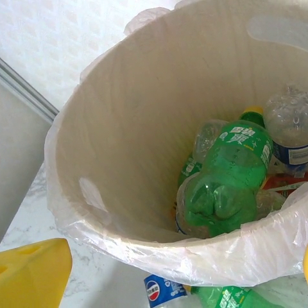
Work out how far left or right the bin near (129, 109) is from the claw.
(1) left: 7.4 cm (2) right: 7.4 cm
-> (1)
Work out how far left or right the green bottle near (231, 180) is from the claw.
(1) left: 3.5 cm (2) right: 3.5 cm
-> (2)
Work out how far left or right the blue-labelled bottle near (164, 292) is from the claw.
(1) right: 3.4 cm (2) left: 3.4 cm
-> (2)
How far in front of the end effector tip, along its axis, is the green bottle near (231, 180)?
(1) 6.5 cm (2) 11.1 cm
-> (2)
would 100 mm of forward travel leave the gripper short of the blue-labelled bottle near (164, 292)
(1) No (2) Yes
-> (2)
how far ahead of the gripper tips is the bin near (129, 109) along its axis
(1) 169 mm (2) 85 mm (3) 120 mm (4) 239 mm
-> (4)
